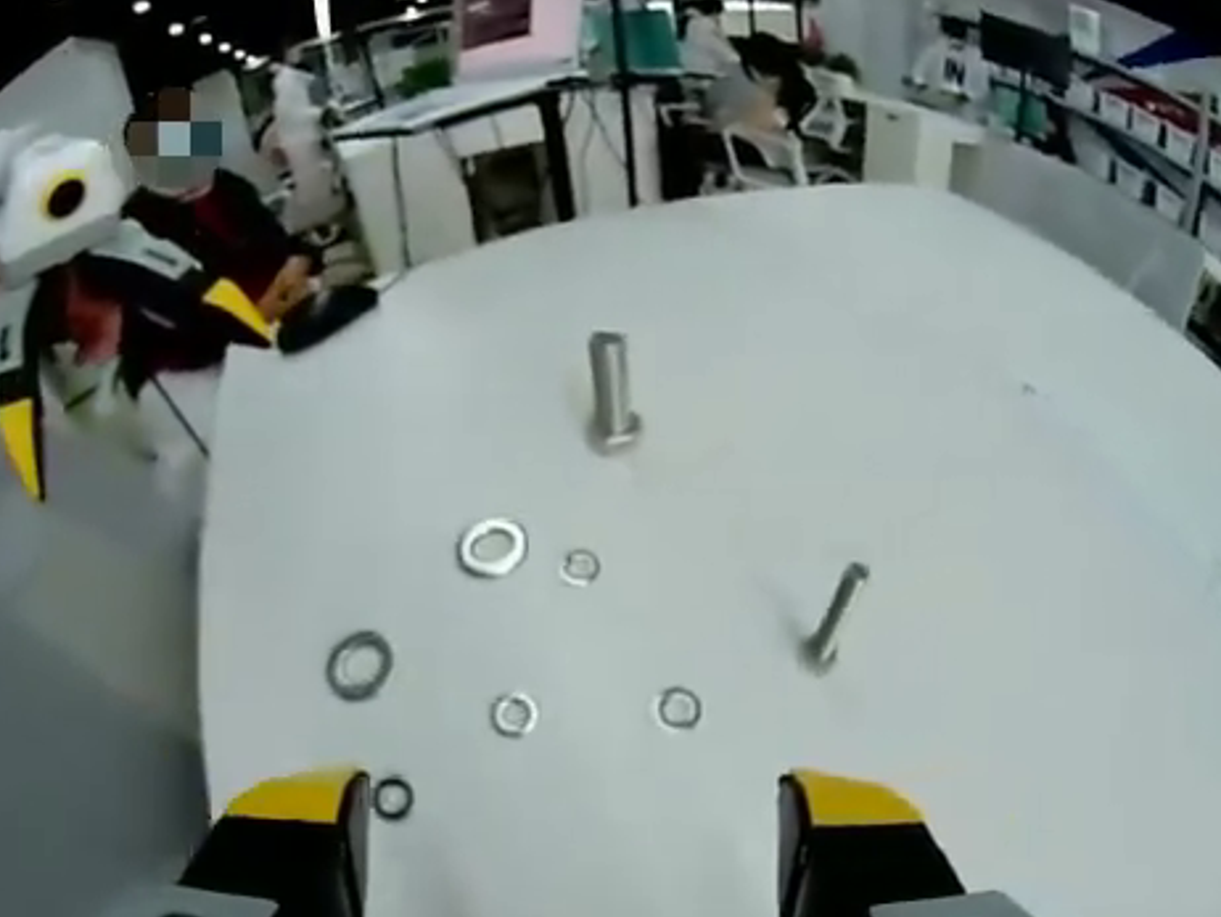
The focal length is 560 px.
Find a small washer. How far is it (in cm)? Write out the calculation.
Location: (484, 529)
Endpoints: (458, 548), (524, 548)
Size in pixels = 524 - 458 = 66 px
Physical size ≈ 3.3 cm
Distance = focal length · physical size / size in pixels = 560 · 3.3 / 66 = 28.0 cm
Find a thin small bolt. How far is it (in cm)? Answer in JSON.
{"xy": [614, 429], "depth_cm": 29.6}
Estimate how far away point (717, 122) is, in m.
1.791
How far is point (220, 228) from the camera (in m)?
0.805
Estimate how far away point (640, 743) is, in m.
0.200
